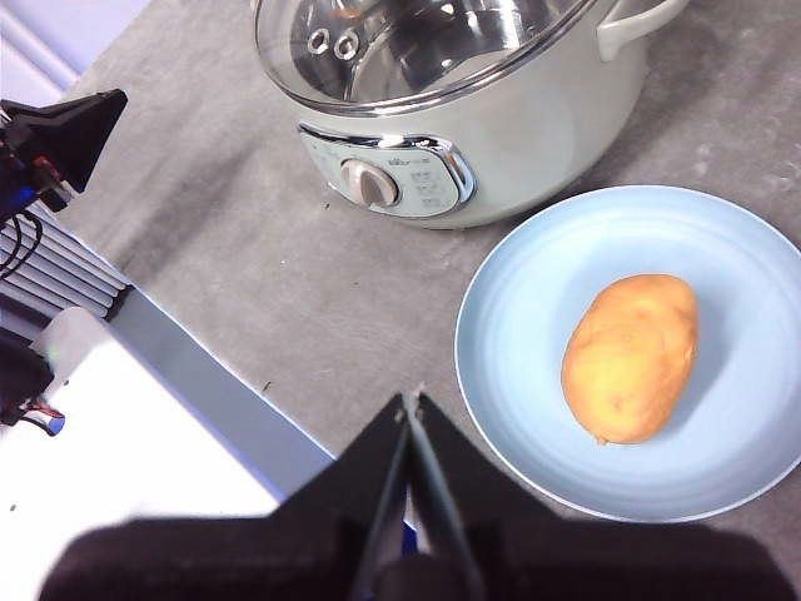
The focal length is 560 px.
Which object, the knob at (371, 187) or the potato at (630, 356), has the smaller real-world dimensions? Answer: the knob
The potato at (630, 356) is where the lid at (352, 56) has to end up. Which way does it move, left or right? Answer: right
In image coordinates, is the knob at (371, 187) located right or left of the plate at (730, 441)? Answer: left
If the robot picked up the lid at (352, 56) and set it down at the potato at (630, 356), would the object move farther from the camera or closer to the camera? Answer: closer
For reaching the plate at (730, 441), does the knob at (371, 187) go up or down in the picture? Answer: down
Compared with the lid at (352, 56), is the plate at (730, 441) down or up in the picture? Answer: down
